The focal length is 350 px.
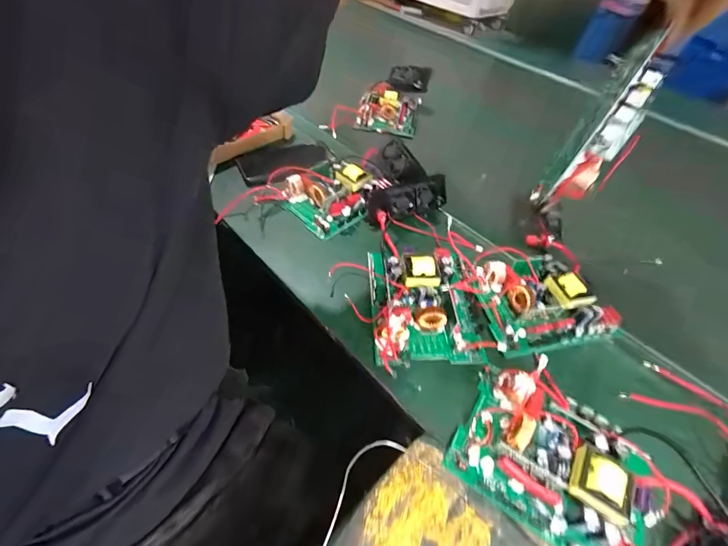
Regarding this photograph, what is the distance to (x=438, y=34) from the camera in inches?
48.98

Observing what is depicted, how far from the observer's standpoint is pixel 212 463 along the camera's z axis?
37.5cm

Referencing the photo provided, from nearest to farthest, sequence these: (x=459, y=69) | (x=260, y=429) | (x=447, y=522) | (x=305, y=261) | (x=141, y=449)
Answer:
(x=447, y=522)
(x=141, y=449)
(x=260, y=429)
(x=305, y=261)
(x=459, y=69)

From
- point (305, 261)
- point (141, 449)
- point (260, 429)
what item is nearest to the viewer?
point (141, 449)

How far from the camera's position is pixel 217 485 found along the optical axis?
14.37 inches

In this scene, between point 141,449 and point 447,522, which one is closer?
point 447,522

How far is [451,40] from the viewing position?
121.7cm

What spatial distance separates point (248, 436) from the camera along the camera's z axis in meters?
0.396

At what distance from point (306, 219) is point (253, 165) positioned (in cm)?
18.8

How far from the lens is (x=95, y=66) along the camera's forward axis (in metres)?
0.177

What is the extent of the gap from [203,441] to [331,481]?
149mm

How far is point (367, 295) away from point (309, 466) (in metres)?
0.213

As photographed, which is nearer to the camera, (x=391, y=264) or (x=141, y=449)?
(x=141, y=449)

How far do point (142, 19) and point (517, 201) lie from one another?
1.992 feet

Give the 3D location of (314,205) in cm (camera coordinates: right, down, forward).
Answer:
(-7.8, -10.7, 54.5)

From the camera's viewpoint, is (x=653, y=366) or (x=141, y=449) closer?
(x=141, y=449)

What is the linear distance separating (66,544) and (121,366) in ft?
0.469

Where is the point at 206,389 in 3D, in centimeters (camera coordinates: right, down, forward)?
(-16.7, 12.3, 36.6)

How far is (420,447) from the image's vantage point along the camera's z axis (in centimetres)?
33.0

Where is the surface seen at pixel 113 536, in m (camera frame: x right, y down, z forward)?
(-0.221, 0.232, 0.305)

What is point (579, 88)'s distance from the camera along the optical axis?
1.011 metres

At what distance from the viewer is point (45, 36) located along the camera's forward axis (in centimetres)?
16.4

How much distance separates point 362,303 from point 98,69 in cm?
32.3
